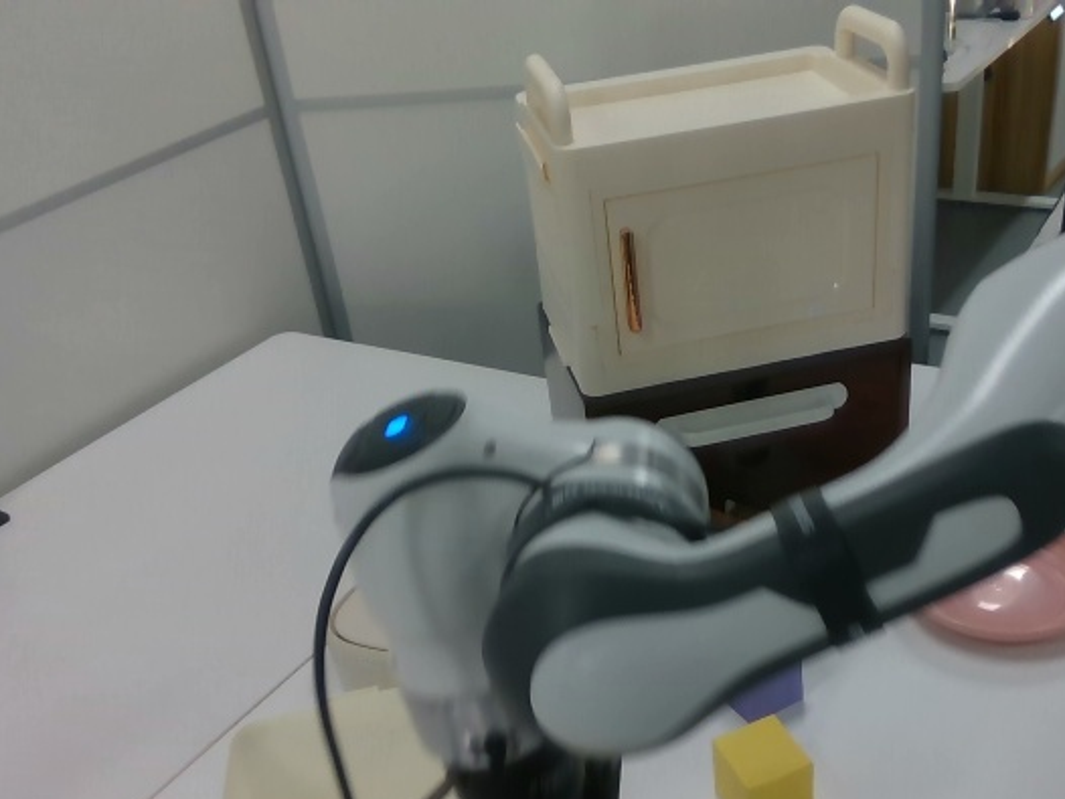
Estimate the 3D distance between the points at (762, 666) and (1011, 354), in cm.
16.2
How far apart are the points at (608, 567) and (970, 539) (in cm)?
14.4
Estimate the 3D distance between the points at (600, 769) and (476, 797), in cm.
10.6
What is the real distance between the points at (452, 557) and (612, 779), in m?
0.240
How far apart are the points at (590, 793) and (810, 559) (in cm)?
32.5
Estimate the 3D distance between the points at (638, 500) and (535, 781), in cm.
19.4
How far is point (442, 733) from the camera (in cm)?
62.7
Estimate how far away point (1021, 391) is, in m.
0.488
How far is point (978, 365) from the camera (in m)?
0.504
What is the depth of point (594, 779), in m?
0.745
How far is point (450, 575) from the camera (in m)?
0.573
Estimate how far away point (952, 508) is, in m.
0.482
